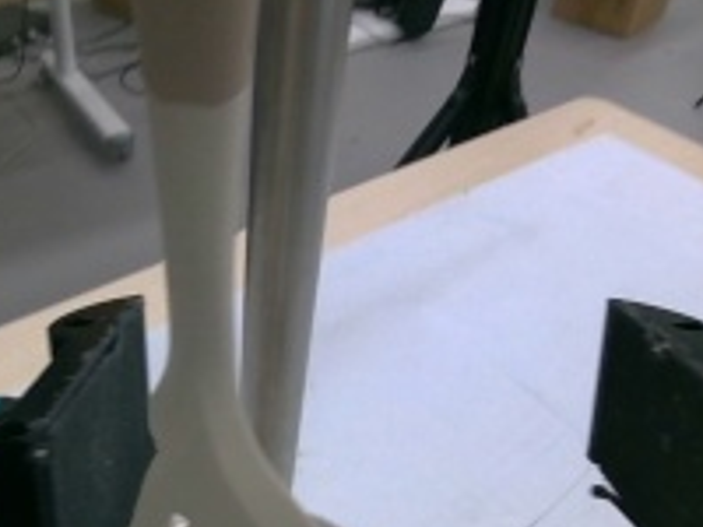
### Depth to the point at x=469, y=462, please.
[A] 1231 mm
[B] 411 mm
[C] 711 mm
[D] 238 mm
B

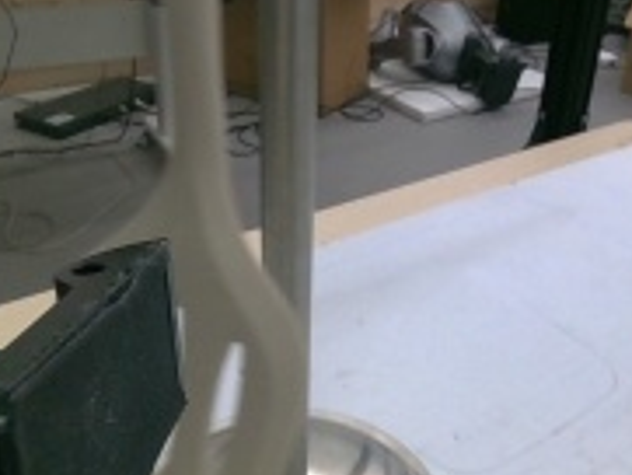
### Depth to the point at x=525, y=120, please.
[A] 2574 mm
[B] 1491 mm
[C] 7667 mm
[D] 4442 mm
A

